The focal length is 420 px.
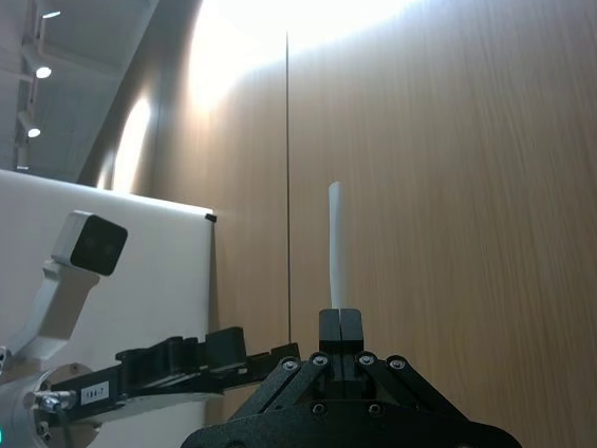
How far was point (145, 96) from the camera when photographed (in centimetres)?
223.0

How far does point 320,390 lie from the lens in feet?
0.465

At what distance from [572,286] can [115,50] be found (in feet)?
11.994

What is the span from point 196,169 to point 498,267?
3.351 feet

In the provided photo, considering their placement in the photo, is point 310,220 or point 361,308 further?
point 310,220

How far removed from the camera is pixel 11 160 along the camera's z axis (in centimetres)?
398.9

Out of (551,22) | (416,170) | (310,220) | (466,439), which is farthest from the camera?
(310,220)

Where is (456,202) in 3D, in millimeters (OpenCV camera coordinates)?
(180, -25, 465)

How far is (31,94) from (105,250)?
391.1cm

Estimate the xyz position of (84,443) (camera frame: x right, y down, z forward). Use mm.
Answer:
(-138, 141, 270)

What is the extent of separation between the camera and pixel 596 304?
1.101ft

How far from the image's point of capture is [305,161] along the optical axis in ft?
2.440

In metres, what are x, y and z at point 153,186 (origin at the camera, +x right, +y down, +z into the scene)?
(-0.586, -0.153, 1.701)

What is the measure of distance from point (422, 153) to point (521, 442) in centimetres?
32.8

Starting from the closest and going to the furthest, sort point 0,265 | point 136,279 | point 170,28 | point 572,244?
point 572,244 < point 0,265 < point 136,279 < point 170,28

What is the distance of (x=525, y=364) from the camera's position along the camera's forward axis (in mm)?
377

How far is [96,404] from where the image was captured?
9.52 inches

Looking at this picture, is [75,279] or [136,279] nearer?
[75,279]

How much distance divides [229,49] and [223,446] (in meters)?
1.205

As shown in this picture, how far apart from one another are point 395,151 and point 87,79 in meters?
3.620

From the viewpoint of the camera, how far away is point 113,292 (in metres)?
0.876

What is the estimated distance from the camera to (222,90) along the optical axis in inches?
45.93

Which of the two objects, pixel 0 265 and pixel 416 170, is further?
pixel 0 265
